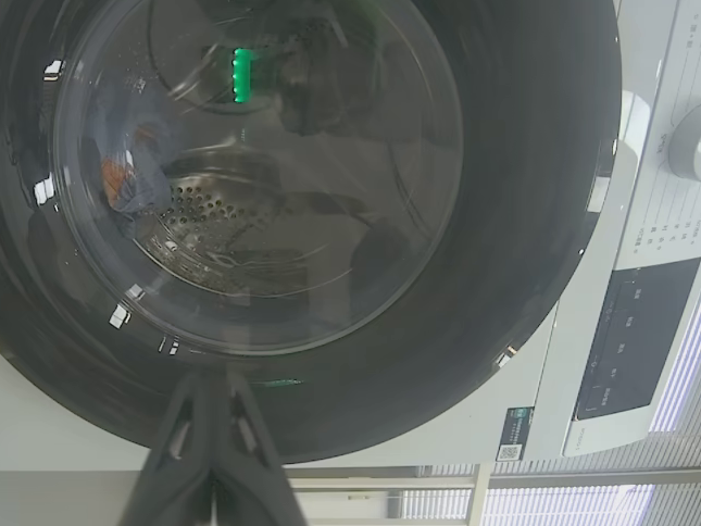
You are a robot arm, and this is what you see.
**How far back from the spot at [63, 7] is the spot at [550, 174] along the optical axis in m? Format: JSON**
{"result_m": 0.060}

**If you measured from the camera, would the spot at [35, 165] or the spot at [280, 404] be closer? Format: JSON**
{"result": "spot at [35, 165]"}

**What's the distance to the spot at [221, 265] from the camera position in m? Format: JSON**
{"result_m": 0.425}

